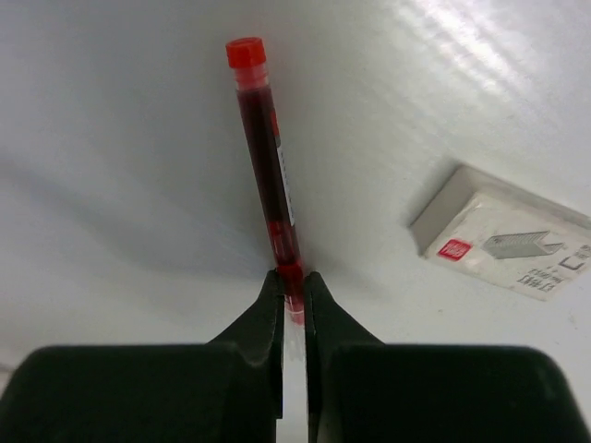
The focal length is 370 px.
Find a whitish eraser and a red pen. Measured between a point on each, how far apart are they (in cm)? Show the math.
Whitish eraser: at (485, 228), depth: about 11.2 cm
Red pen: at (247, 59), depth: about 8.1 cm
Gap across the image: about 7.9 cm
Depth gap = 11.2 - 8.1 = 3.1 cm
Distance = sqrt(gap across the image^2 + depth gap^2) = sqrt(7.9^2 + 3.1^2) = 8.5 cm
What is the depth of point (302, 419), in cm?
23.1
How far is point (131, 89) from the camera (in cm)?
10.6
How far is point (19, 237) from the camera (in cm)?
14.6
